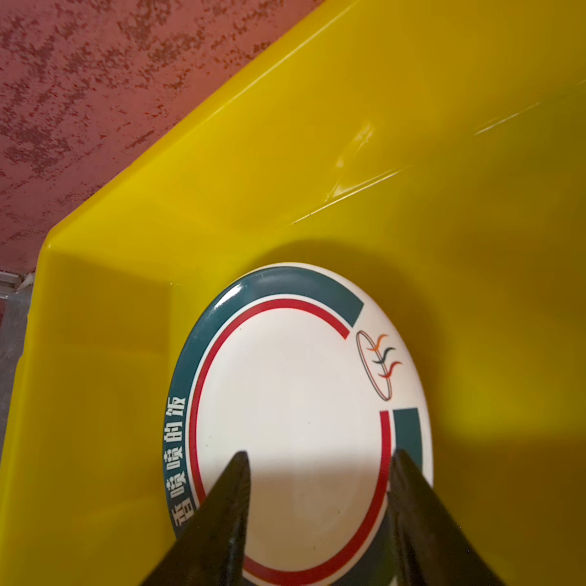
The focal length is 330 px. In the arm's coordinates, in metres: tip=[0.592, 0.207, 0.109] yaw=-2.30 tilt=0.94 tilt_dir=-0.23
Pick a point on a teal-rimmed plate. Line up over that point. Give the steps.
Teal-rimmed plate: at (289, 386)
Where the gripper would land: (398, 450)
Gap right in the image ≈ -0.064 m
Gap up in the image ≈ 0.028 m
Image right, in the arm's axes = (cos(yaw), sin(yaw)) = (cos(-2.30), sin(-2.30)) = (-0.666, -0.746)
Image up, in the arm's axes = (-sin(yaw), cos(yaw)) = (0.746, -0.666)
Move = gap right · image right + gap up · image up = -0.064 · (-0.666, -0.746) + 0.028 · (0.746, -0.666) = (0.064, 0.029) m
Goal = tip + move = (0.592, 0.207) + (0.064, 0.029) = (0.656, 0.236) m
Distance to move = √(0.064² + 0.029²) = 0.070 m
Lined up already (within 0.02 m)? 0.070 ≥ 0.02, so no
